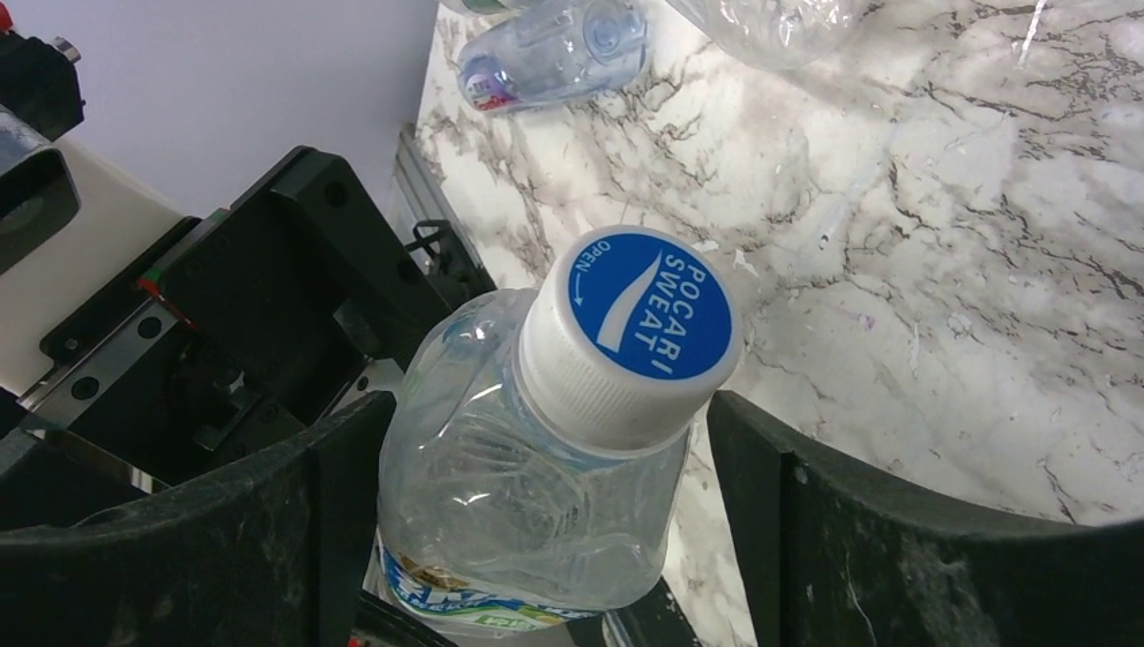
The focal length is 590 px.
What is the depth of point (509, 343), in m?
0.127
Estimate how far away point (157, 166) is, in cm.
61.5
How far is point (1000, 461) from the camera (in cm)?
18.9
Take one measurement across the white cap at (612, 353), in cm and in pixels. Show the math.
Actual size: about 4.4 cm
Opposite edges: (552, 423), (698, 254)
Size in the image = sqrt((698 - 552)^2 + (423 - 254)^2) = 223 px
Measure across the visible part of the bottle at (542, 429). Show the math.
Actual size: about 6.8 cm
Opposite edges: (405, 380), (678, 478)
Size in the image = sqrt((678 - 405)^2 + (478 - 380)^2) = 290 px
